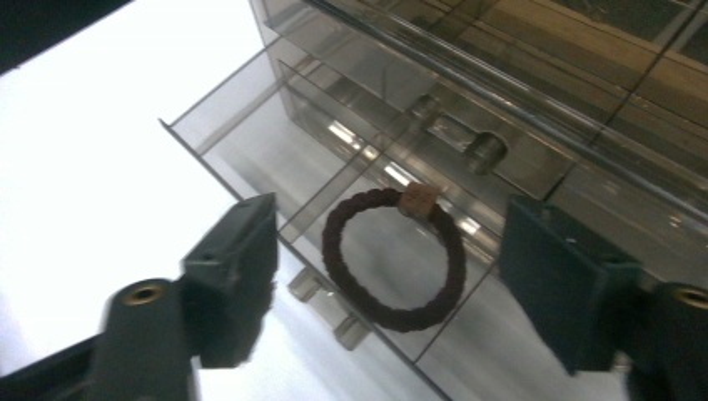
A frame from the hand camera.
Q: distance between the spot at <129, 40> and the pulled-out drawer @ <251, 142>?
Approximately 0.157 m.

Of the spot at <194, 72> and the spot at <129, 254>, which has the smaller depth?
The spot at <129, 254>.

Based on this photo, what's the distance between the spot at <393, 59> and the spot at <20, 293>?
Approximately 0.232 m.

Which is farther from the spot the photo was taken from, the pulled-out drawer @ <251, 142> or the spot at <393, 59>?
The pulled-out drawer @ <251, 142>.

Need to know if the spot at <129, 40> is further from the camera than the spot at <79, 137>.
Yes.

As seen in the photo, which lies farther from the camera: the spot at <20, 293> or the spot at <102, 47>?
The spot at <102, 47>.

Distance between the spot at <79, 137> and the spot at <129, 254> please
Approximately 0.105 m.

